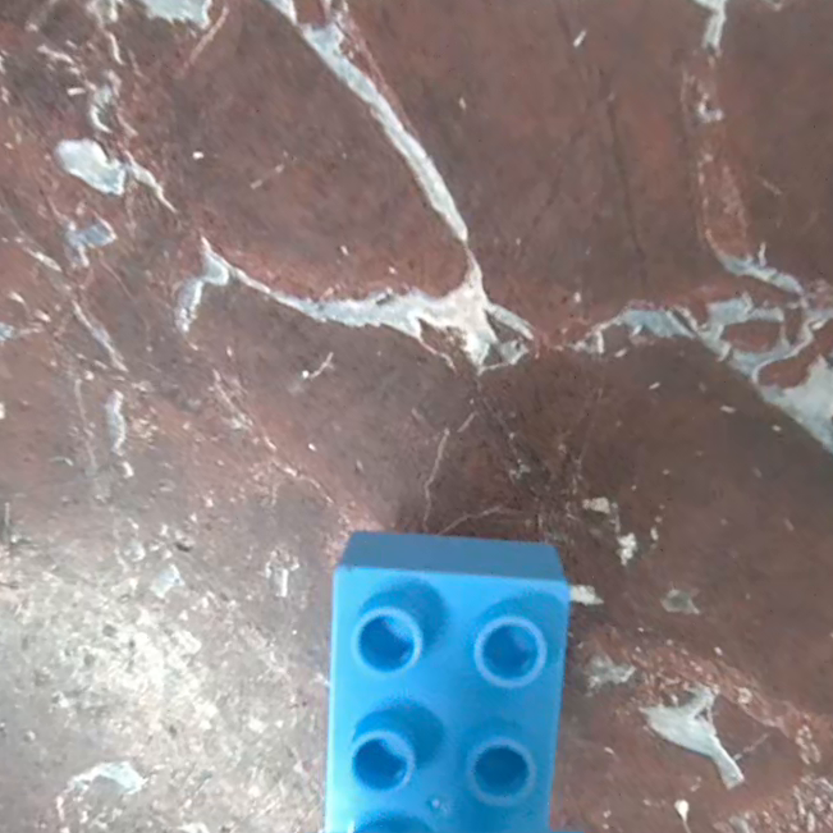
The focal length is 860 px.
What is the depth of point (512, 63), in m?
0.15
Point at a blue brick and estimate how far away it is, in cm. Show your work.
Location: (448, 612)
Edge pixels: (330, 682), (560, 691)
Span in pixels = √((560 − 330)² + (691 − 682)²) = 230 px
Physical span ≈ 3.1 cm
Distance from the camera = focal length × physical span ÷ span in pixels = 860 × 3.1 ÷ 230 = 11.6 cm
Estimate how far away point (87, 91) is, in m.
0.15
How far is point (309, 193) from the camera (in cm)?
15.9
